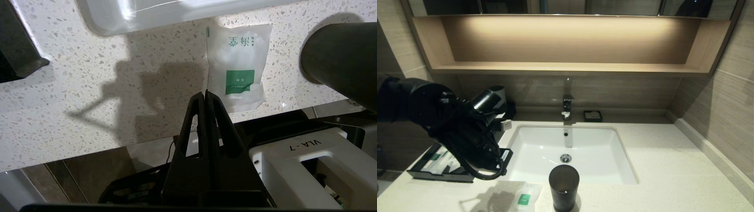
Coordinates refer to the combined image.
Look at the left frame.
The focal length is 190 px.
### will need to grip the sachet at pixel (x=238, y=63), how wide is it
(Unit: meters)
0.057 m

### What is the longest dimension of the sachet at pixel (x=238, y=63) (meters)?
0.092 m

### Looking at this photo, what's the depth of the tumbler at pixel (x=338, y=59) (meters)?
0.164 m

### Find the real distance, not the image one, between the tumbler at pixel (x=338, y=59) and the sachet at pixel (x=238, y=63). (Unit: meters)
0.085 m

